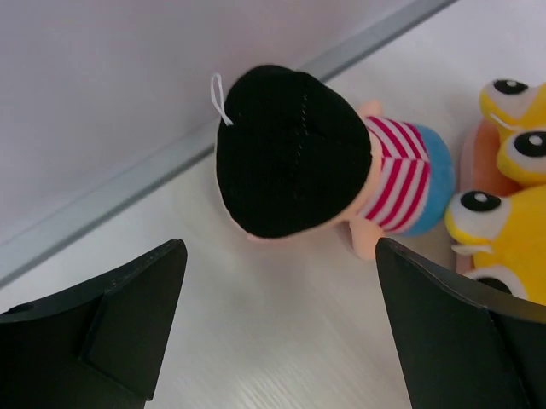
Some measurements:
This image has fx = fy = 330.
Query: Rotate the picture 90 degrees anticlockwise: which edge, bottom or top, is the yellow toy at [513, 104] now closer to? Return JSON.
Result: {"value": "top"}
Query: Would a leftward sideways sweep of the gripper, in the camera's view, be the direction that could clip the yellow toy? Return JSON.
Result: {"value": "no"}
